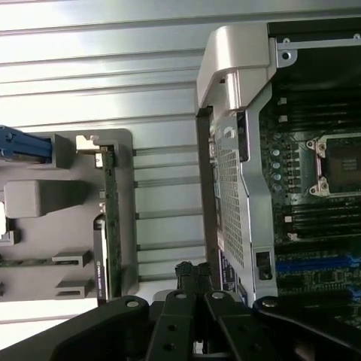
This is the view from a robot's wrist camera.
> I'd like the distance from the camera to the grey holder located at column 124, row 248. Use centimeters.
The grey holder located at column 124, row 248 sits about 36.5 cm away.
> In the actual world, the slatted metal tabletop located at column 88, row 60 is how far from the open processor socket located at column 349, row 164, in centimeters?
It comes to 34.4 cm.
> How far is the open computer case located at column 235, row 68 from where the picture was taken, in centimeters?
20.6 cm.
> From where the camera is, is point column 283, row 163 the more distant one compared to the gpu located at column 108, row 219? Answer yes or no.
yes
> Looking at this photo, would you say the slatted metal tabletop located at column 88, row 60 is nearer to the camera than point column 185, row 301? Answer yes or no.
no
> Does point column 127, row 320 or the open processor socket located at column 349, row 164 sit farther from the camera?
The open processor socket located at column 349, row 164 is the farther one.
